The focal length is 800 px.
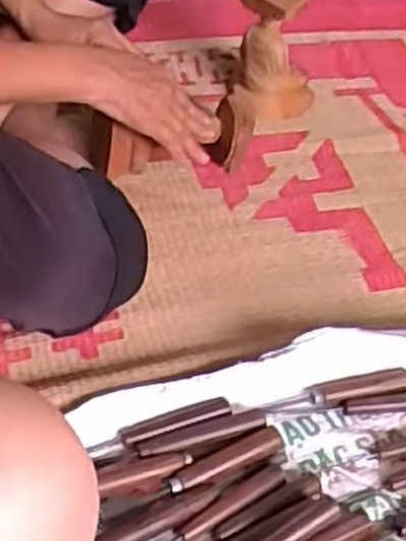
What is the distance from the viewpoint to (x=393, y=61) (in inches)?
48.74

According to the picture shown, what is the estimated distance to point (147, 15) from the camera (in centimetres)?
122.0

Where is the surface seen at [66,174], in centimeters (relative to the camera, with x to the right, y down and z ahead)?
(-11.9, -8.3, 70.1)

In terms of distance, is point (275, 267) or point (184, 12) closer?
point (275, 267)

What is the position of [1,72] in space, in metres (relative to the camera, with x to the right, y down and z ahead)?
(-0.191, -0.186, 0.764)

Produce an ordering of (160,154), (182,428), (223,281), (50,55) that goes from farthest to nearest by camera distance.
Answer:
(160,154) → (223,281) → (50,55) → (182,428)

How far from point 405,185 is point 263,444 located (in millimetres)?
462

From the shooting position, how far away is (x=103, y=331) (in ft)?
2.633

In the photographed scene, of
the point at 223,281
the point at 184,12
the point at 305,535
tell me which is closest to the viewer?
the point at 305,535

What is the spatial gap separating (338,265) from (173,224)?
0.644ft

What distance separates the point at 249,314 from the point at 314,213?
19.8 centimetres

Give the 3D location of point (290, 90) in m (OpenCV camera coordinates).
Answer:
(0.117, -0.240, 1.099)

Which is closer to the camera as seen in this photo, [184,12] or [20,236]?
[20,236]

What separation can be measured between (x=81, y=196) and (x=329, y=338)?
0.869 ft

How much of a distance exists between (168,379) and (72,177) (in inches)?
7.89

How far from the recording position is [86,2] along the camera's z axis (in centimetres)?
99.3

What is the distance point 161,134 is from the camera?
0.885m

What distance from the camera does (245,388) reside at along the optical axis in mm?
749

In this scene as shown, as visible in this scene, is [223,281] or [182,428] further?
[223,281]

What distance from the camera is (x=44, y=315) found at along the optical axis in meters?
0.694

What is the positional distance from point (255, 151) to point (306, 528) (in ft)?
1.777

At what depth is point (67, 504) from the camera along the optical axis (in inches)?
12.45

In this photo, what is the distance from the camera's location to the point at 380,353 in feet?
2.539
